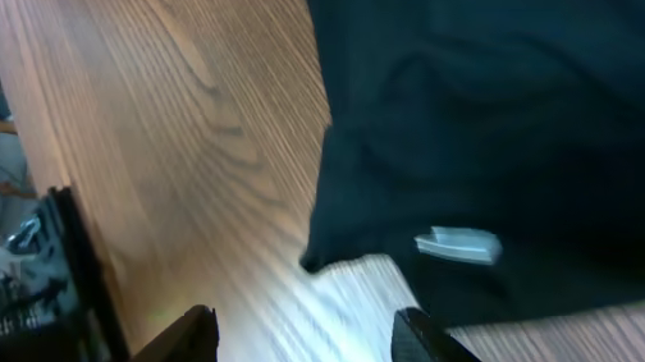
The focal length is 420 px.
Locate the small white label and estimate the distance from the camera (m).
(457, 244), 0.203 m

